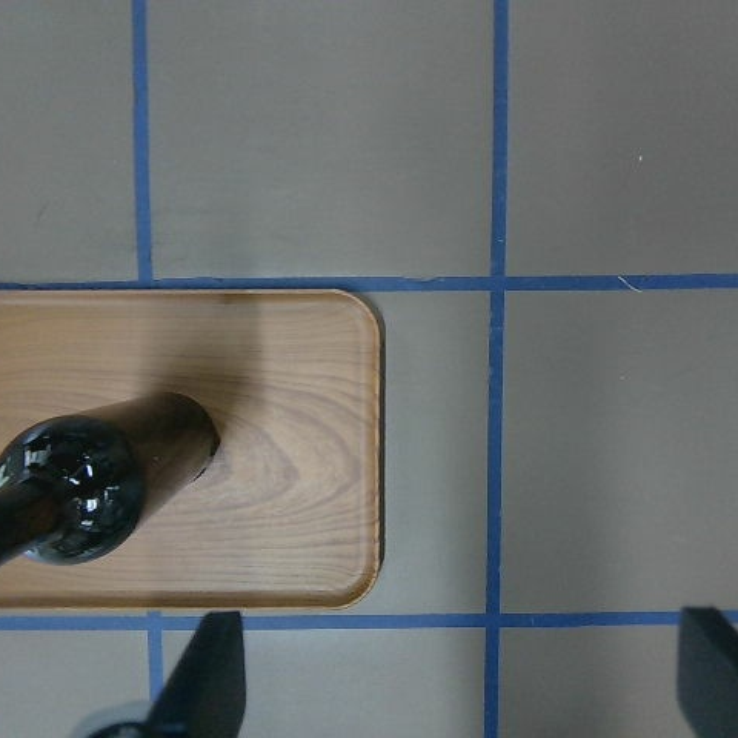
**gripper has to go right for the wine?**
no

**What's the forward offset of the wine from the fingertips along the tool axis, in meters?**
About 0.160 meters, forward only.

